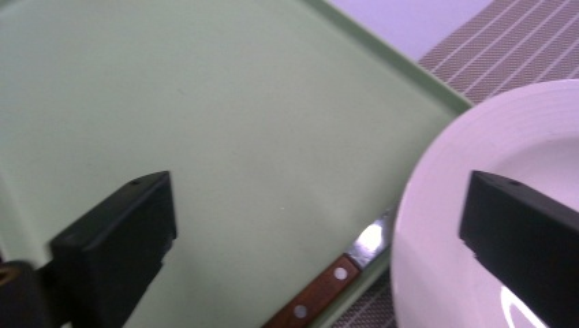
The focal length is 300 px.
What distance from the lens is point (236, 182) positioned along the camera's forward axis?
0.189m

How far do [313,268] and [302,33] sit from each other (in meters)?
0.172

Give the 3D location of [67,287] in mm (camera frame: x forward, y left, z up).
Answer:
(58, 43, -24)

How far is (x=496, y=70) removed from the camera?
0.206 metres

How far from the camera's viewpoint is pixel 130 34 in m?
0.245

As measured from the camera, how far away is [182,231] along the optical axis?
18.0 centimetres

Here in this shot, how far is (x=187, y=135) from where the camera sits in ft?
0.673

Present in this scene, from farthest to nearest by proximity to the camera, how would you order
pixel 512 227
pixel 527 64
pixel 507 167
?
1. pixel 527 64
2. pixel 507 167
3. pixel 512 227

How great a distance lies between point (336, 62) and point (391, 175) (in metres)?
0.093

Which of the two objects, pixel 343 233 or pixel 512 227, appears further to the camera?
pixel 343 233

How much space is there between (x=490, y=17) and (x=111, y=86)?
29.6 cm

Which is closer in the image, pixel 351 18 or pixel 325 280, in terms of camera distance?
pixel 325 280

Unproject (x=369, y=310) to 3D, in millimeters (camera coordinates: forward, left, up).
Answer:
(157, -43, -78)

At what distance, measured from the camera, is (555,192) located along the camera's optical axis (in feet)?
0.532

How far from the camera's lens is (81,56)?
0.788 ft

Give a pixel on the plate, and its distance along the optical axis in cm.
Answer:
(436, 205), 14.6 cm

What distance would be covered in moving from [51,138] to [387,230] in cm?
23.8

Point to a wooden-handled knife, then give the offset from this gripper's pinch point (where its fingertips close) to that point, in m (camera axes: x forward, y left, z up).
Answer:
(321,290), offset (0.043, -0.008, -0.060)

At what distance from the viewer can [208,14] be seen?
24.7 centimetres
